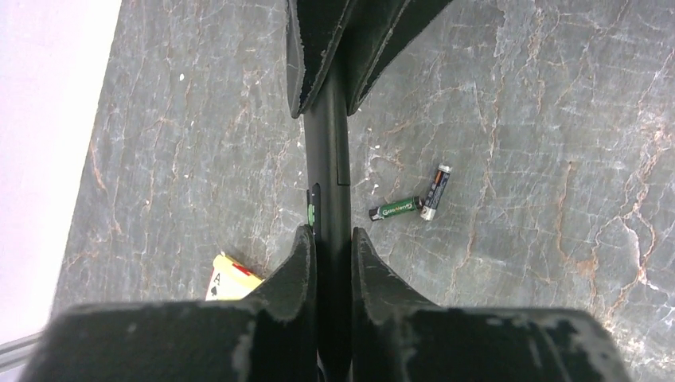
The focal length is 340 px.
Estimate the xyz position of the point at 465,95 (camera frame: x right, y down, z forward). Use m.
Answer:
(0.087, -0.069, 0.245)

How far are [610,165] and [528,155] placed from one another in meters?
0.046

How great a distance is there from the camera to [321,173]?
0.124m

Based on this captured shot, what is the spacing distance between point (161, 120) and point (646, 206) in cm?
45.2

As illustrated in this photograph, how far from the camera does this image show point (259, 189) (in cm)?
33.7

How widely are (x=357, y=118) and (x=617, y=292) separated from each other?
0.698ft

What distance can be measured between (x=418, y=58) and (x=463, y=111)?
0.054 m

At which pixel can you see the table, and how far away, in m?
(557, 119), 0.220 m

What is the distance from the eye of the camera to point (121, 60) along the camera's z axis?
0.436 meters

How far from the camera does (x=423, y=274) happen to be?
0.264 metres

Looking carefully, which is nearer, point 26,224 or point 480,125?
point 480,125

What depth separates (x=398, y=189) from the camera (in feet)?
0.889

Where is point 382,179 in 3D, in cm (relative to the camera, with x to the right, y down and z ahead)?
(3.2, -1.0, 27.7)

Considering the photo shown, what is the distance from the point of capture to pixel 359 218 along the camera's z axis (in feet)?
0.943

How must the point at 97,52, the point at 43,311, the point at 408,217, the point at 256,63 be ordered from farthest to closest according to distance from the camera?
1. the point at 43,311
2. the point at 97,52
3. the point at 256,63
4. the point at 408,217

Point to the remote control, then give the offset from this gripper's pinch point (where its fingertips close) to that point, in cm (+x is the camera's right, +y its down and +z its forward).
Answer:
(326, 152), offset (-0.4, -3.3, -2.5)

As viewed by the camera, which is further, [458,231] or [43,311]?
[43,311]

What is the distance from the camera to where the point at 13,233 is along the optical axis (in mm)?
483

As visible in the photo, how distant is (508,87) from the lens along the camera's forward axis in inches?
9.15
